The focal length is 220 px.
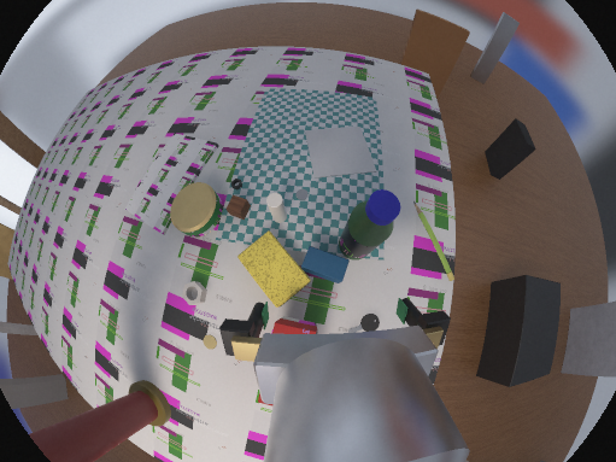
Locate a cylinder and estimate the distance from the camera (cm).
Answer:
(276,208), 27.0 cm

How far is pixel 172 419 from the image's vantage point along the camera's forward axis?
0.216m

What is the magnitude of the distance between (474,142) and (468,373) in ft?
5.121

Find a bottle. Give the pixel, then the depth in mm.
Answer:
(369, 226), 197 mm

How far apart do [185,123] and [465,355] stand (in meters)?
1.482

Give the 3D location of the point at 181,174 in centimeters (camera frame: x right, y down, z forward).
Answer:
(-23.6, -10.6, 34.5)

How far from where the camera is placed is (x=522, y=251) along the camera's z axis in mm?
939

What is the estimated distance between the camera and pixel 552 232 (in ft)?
3.195

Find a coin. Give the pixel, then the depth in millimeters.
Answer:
(301, 194), 334 millimeters

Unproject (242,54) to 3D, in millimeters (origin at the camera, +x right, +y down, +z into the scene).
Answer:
(-206, -556, 499)

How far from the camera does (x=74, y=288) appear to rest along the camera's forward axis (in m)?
0.279

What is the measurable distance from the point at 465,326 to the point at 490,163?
1140 millimetres

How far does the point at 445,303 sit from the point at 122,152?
781 millimetres

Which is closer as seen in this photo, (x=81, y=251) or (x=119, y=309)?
(x=119, y=309)

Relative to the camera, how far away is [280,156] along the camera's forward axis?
1.182ft

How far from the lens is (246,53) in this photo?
501 millimetres

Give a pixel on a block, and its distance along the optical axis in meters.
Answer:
(324, 264), 0.262 meters

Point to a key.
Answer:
[367, 323]

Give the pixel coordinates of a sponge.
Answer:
[274,269]

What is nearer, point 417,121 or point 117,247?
point 117,247

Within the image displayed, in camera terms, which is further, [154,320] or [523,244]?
[523,244]

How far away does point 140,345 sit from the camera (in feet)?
0.843

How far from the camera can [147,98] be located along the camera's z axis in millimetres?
460
